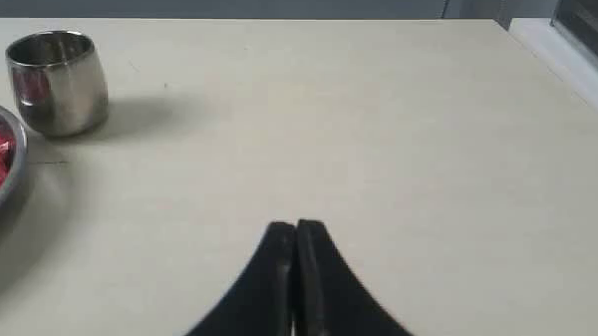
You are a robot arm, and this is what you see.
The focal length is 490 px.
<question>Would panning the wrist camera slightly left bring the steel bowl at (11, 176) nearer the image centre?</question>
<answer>yes</answer>
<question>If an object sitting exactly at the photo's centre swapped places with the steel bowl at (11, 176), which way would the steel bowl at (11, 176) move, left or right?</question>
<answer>right</answer>
